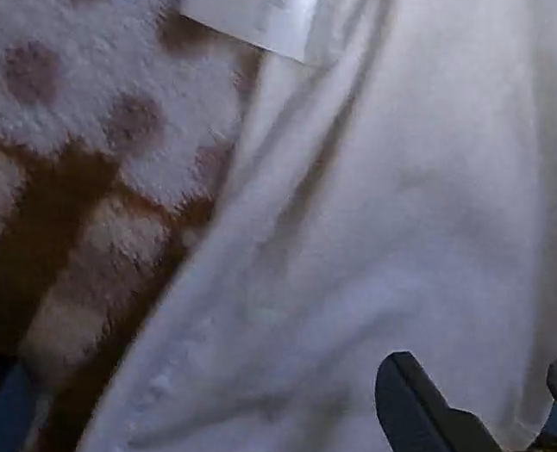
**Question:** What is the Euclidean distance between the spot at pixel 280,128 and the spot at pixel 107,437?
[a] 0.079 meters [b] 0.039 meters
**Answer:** a

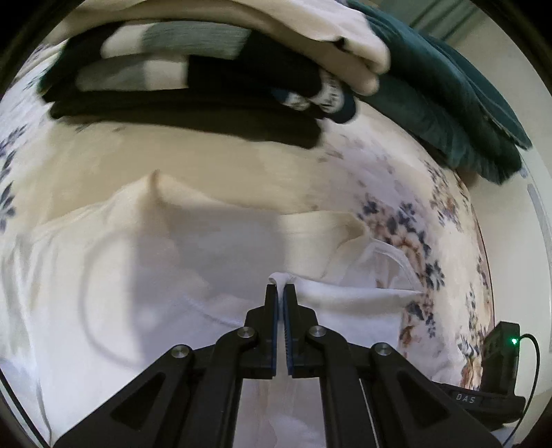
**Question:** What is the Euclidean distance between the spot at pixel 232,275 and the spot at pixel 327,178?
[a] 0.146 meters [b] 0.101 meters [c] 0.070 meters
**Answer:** a

